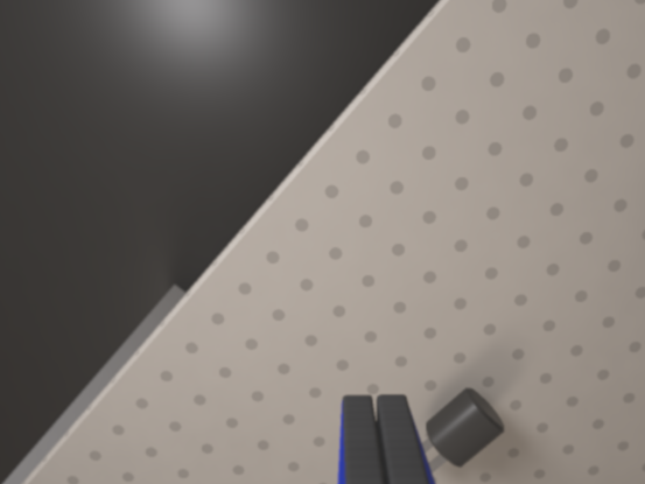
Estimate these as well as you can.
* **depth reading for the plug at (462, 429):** 9.6 inches
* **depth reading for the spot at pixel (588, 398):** 10.5 inches
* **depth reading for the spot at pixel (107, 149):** 34.7 inches
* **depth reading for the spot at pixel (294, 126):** 34.0 inches
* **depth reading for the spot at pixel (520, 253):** 9.5 inches
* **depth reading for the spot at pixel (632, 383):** 10.4 inches
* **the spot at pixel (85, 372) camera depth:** 40.1 inches
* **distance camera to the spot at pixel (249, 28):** 32.1 inches
